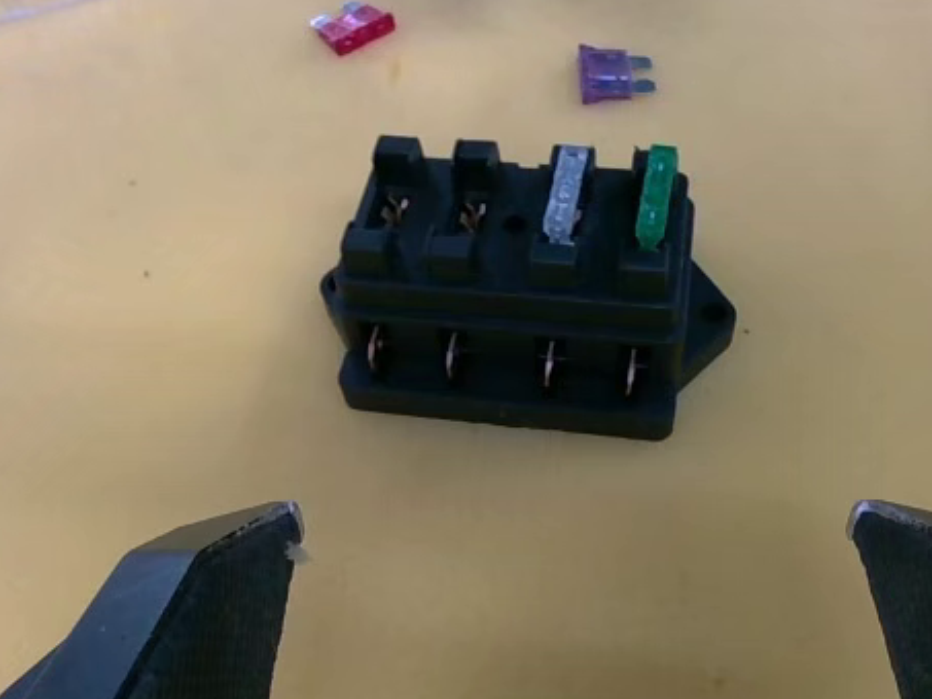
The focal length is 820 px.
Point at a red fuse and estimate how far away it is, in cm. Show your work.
Location: (352, 27)
Opposite edges: (322, 40), (383, 10)
Span in pixels = √((383 - 322)² + (40 - 10)²) = 68 px
Actual span ≈ 1.9 cm
Depth = focal length × actual span / span in pixels = 820 × 1.9 / 68 = 22.9 cm
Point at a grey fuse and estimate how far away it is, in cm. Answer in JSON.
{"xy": [568, 190], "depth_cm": 13.4}
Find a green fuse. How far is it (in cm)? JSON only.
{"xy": [655, 194], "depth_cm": 13.1}
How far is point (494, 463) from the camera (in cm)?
14.8
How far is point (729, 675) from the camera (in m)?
0.12
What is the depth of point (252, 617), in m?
0.09
